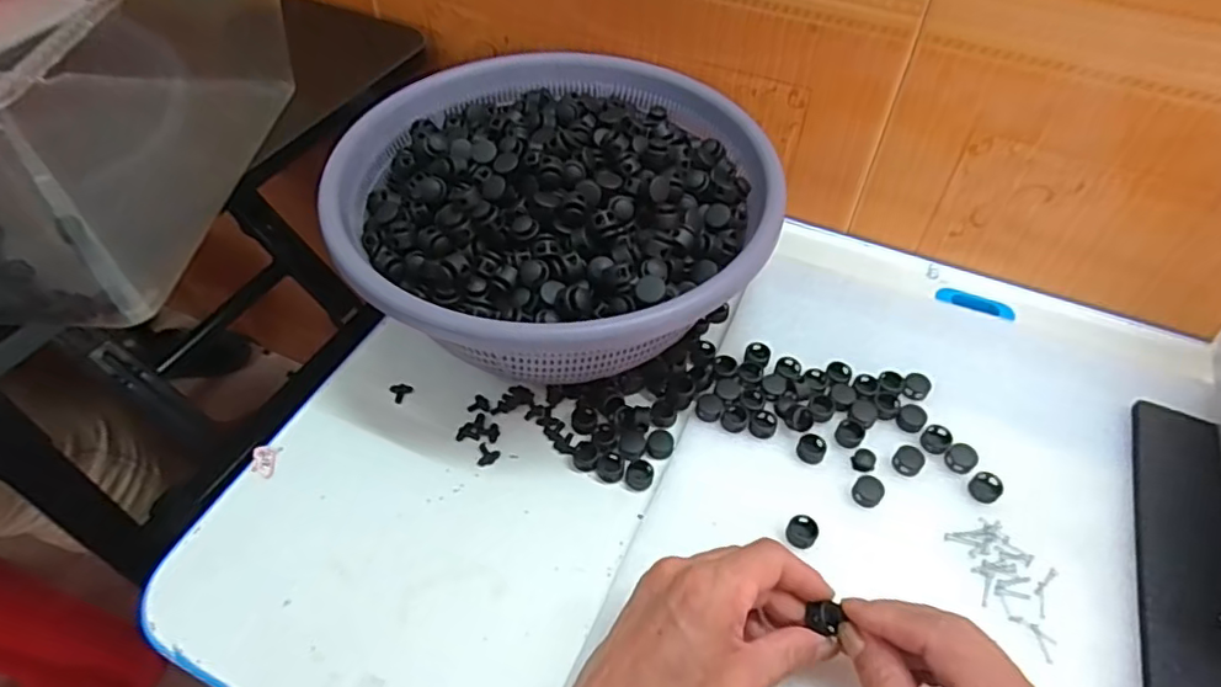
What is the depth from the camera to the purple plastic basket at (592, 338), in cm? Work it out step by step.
Edges: (318, 218), (784, 218)
True size across the line of sight: about 32.9 cm
Apparent size = 784 - 318 = 466 px
Focal length: about 700 px
Distance = focal length * true size / apparent size = 700 * 32.9 / 466 = 49.4 cm
